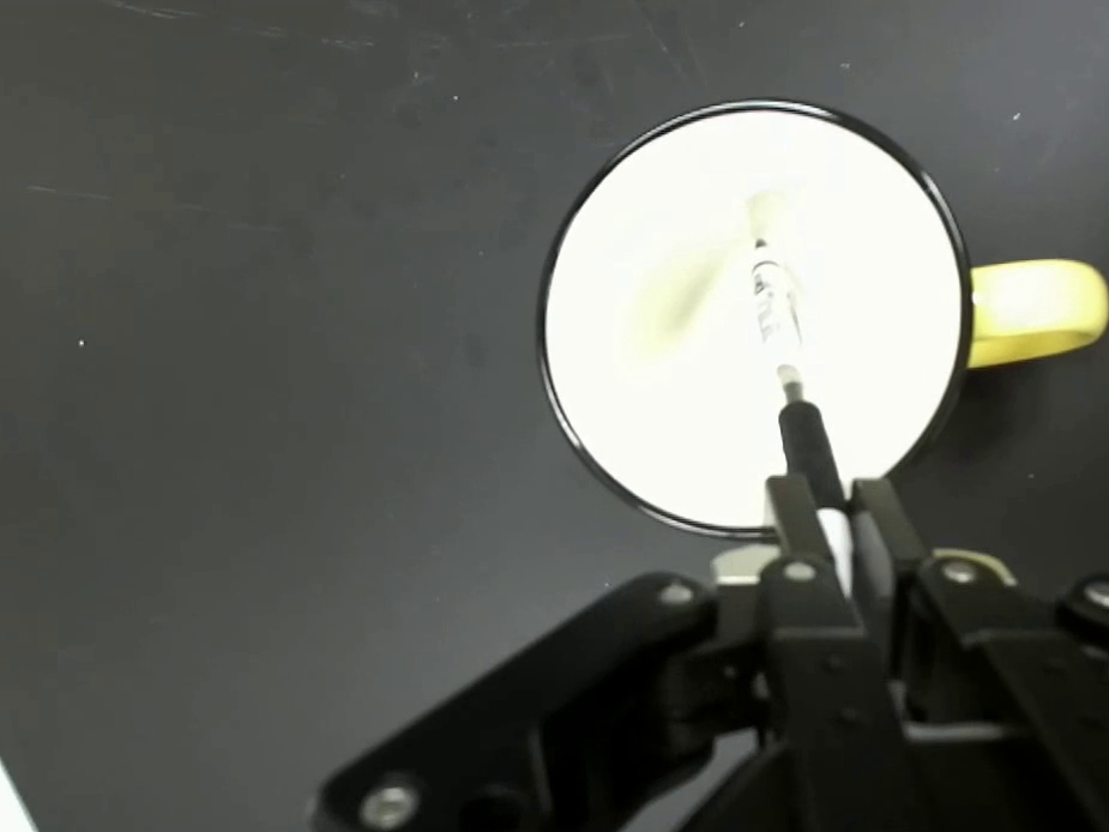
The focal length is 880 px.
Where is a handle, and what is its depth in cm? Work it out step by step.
Location: (1041, 297)
Opposite edges: (1029, 261), (1042, 356)
Span in the image = sqrt((1042 - 1029)^2 + (356 - 261)^2) = 96 px
Real span: about 2.1 cm
Depth = focal length * real span / span in the image = 880 * 2.1 / 96 = 19.2 cm
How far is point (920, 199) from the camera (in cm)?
18.1
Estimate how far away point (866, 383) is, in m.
0.189
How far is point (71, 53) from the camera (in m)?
0.360
